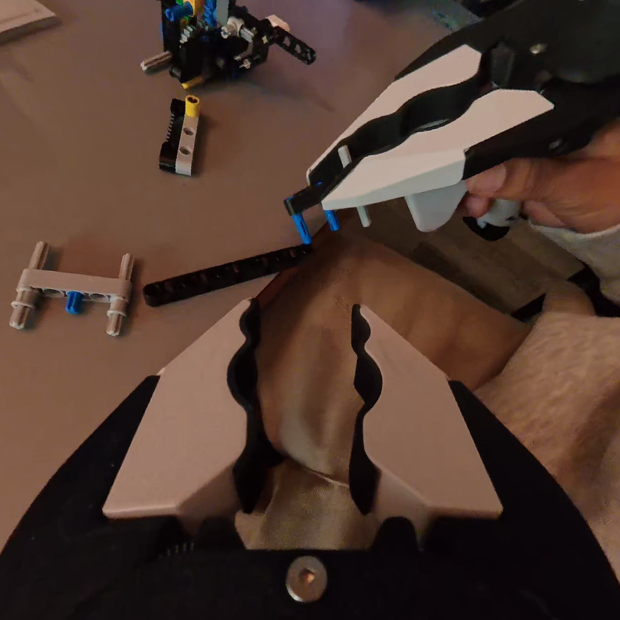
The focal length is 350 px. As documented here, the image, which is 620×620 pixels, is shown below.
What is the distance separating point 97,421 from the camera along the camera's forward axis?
0.13 m

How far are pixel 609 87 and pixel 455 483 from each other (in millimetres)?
178

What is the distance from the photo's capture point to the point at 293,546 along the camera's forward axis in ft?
0.47

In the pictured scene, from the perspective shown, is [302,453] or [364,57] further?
[364,57]

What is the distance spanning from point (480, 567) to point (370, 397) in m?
0.05

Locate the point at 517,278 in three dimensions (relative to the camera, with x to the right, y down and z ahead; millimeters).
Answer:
(816, -116, 1383)

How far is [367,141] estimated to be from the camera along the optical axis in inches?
7.08

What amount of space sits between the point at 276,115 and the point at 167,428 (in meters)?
0.23

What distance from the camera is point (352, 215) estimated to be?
22.9cm

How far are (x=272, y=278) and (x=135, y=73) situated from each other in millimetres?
161

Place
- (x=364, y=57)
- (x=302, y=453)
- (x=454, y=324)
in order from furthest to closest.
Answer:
(x=364, y=57) → (x=454, y=324) → (x=302, y=453)

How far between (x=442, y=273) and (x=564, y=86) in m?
1.17

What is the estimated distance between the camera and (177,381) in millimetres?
91

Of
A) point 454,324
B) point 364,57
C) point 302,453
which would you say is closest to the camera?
point 302,453

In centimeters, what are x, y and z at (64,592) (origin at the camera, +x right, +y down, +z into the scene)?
(-3.7, 4.2, 4.8)

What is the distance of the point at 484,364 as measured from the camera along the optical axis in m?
0.21

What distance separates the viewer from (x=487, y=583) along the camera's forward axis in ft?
0.15

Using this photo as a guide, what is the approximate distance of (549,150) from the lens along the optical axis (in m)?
0.15

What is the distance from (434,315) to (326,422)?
4.14 inches

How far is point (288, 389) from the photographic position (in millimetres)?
162

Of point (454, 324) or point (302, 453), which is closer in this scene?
point (302, 453)

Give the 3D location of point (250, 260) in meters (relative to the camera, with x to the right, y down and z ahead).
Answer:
(-0.029, -0.023, 0.174)
